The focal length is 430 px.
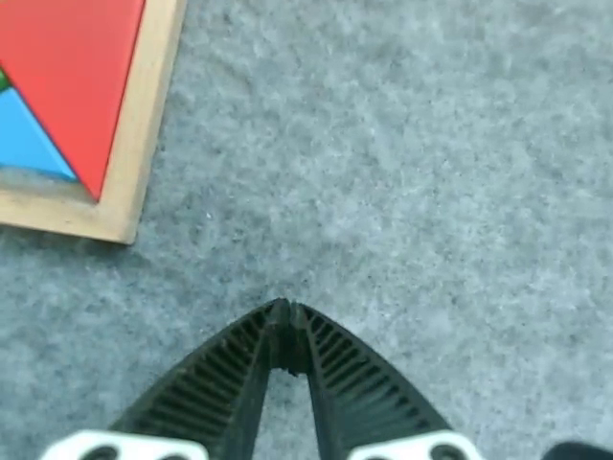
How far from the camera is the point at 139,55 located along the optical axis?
132 mm

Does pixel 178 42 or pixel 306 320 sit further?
pixel 178 42

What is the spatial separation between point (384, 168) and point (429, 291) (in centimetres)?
4.2

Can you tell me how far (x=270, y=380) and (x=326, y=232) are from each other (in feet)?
0.158

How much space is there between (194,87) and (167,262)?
57 millimetres

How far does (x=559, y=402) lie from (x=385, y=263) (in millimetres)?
70

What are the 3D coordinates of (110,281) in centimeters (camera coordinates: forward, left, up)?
(12.9, 6.2, -1.5)

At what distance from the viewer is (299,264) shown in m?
0.135

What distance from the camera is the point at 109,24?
0.432ft

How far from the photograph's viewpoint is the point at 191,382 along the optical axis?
9.1 cm

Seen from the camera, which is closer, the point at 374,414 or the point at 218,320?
the point at 374,414

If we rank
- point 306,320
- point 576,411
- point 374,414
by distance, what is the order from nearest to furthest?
point 374,414, point 306,320, point 576,411

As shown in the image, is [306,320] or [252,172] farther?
[252,172]

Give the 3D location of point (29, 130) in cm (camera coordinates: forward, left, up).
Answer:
(12.5, 8.3, 2.9)

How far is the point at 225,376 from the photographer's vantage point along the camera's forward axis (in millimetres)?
96

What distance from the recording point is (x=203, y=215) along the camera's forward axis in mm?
134

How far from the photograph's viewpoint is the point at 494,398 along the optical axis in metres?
0.135

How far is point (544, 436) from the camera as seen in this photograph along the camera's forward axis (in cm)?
13.5

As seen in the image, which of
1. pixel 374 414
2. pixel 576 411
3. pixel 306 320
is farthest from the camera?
pixel 576 411

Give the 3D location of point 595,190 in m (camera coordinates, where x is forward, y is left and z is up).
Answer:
(0.148, -0.094, 0.014)

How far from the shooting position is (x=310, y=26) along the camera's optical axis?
0.147 metres

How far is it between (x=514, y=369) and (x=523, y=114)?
0.279 feet
